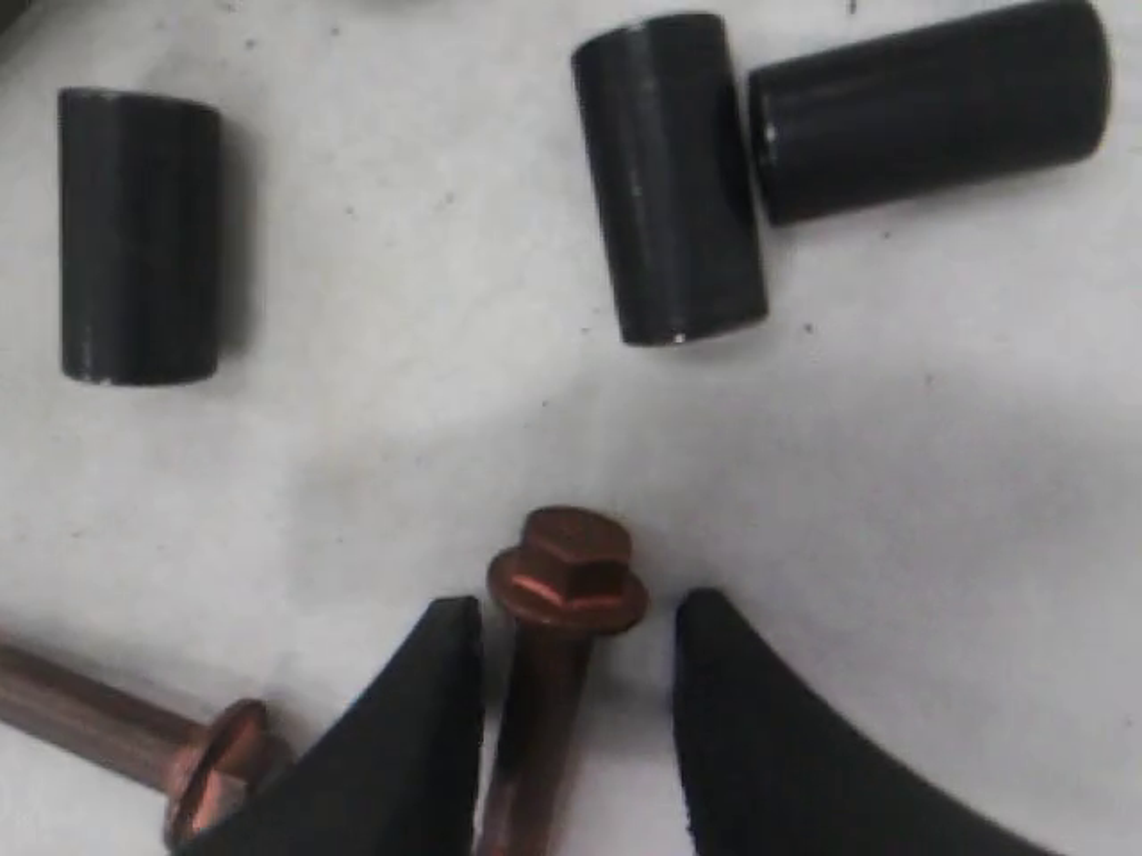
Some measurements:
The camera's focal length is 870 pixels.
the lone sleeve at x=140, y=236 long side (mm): 31
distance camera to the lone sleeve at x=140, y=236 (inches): 3.8
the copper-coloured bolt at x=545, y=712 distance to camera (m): 0.110
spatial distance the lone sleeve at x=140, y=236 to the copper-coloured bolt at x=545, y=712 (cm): 7.3
